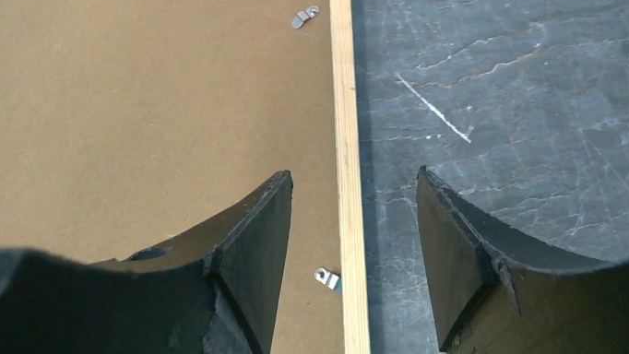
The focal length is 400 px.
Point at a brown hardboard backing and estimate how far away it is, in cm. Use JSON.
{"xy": [151, 82], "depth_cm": 28.5}
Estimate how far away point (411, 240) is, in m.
0.254
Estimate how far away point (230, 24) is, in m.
0.291
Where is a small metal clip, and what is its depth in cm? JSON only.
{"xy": [303, 15], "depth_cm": 28.8}
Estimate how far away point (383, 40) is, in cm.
28.6
